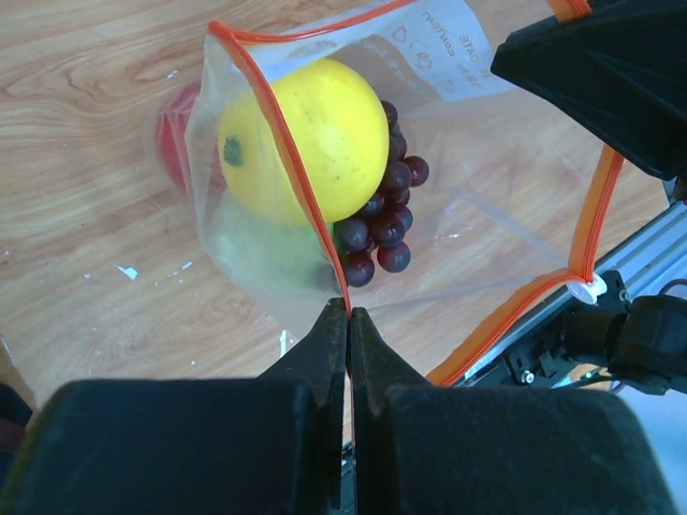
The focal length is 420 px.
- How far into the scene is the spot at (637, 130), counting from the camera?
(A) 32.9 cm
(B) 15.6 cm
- (B) 15.6 cm
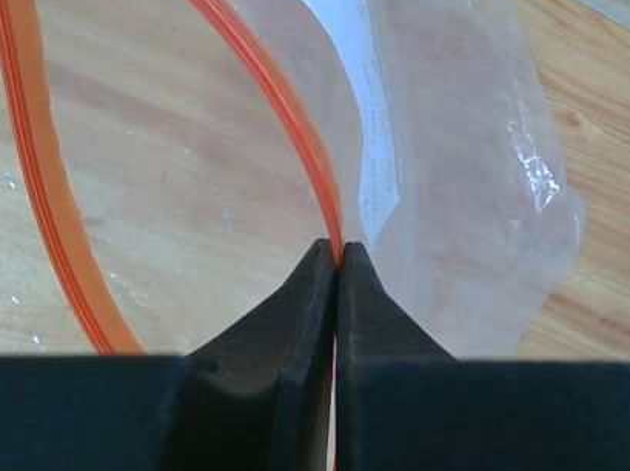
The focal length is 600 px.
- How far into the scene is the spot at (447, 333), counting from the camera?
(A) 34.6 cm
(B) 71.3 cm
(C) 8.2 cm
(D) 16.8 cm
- (A) 34.6 cm
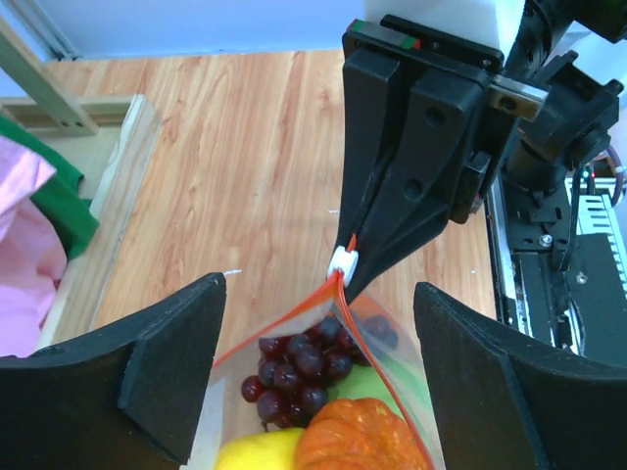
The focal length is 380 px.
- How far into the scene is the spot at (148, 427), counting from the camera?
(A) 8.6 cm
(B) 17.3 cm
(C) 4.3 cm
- (A) 8.6 cm
